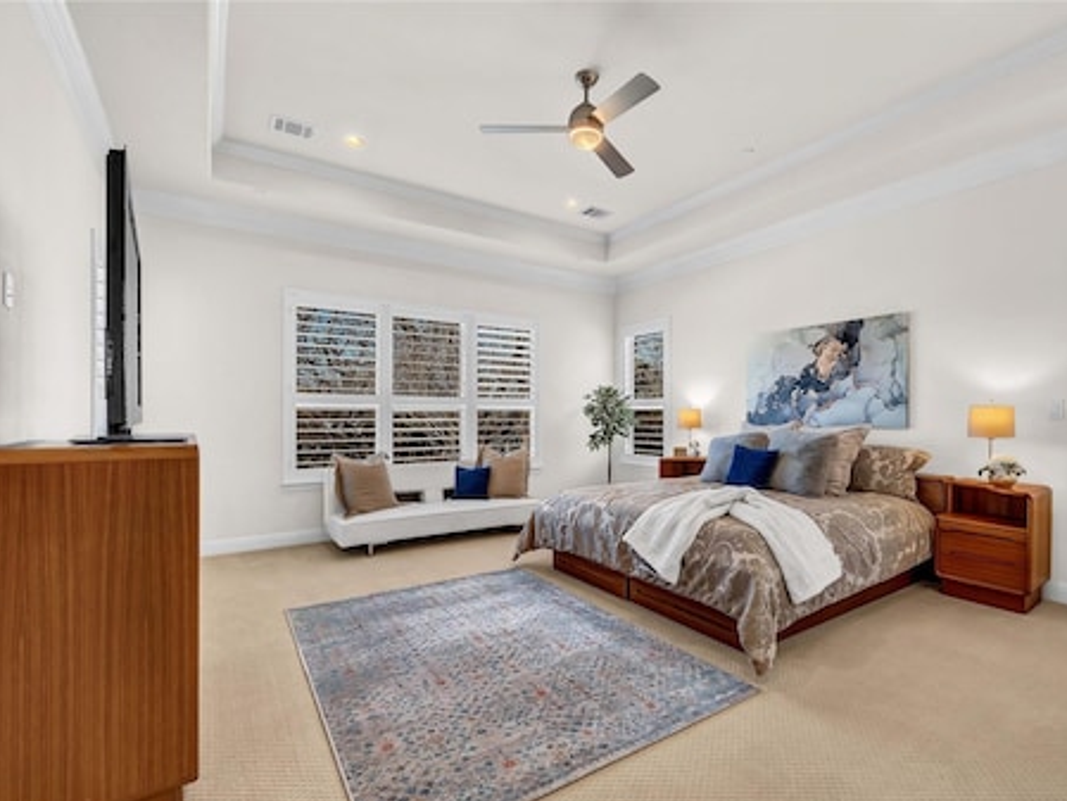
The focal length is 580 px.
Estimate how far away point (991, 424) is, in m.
3.71
